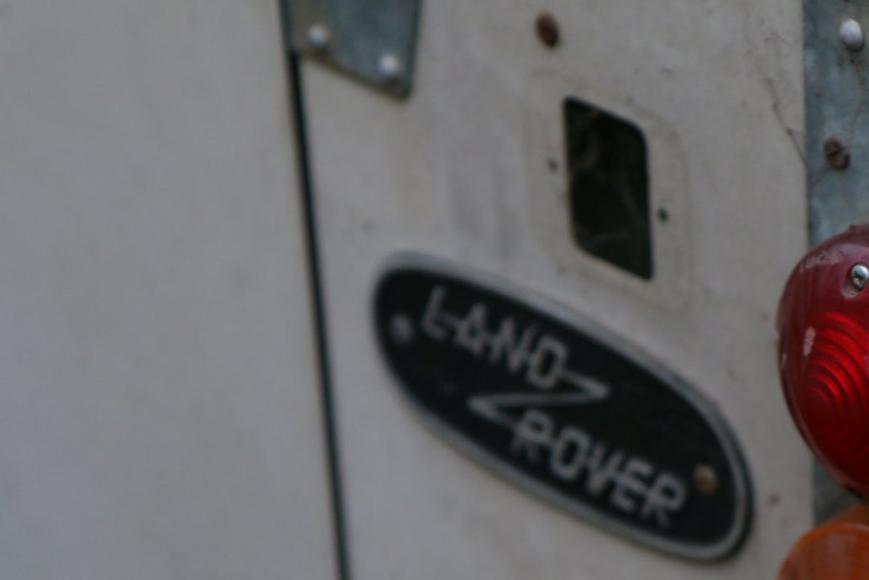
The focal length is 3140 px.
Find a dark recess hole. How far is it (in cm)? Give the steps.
Pixel: (608, 188)
Edges: (589, 104), (629, 272)
Apparent size = sqrt((629 - 589)^2 + (272 - 104)^2) = 173 px
Real size ≈ 4.4 cm
Distance from the camera = focal length * real size / apparent size = 3140 * 4.4 / 173 = 79.9 cm
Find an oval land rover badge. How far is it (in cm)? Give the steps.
Pixel: (565, 410)
Edges: (376, 293), (747, 527)
Apparent size = sqrt((747 - 376)^2 + (527 - 293)^2) = 439 px
Real size ≈ 11.7 cm
Distance from the camera = focal length * real size / apparent size = 3140 * 11.7 / 439 = 83.7 cm
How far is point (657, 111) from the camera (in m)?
0.779
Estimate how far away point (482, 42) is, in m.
0.820
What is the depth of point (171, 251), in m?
0.959
